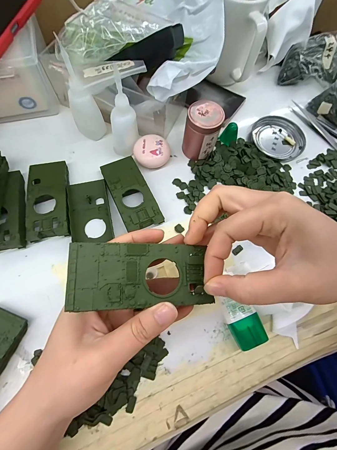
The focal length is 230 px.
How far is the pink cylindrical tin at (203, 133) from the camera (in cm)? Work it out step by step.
Opposite edges: (207, 100), (197, 160)
True size: about 8.1 cm
Size in pixels = sqrt((207 - 197)^2 + (160 - 100)^2) = 61 px
Distance = focal length * true size / size in pixels = 230 * 8.1 / 61 = 30.5 cm
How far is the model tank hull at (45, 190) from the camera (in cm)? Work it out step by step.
Opposite edges: (46, 163), (47, 238)
True size: about 9.2 cm
Size in pixels = sqrt((47 - 46)^2 + (238 - 163)^2) = 75 px
Distance = focal length * true size / size in pixels = 230 * 9.2 / 75 = 28.2 cm
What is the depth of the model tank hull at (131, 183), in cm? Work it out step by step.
Opposite edges: (116, 160), (146, 227)
True size: about 9.3 cm
Size in pixels = sqrt((146 - 116)^2 + (227 - 160)^2) = 73 px
Distance = focal length * true size / size in pixels = 230 * 9.3 / 73 = 29.3 cm
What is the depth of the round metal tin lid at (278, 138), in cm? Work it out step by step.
Opposite edges: (250, 139), (306, 139)
True size: about 8.3 cm
Size in pixels = 306 - 250 = 56 px
Distance = focal length * true size / size in pixels = 230 * 8.3 / 56 = 34.1 cm
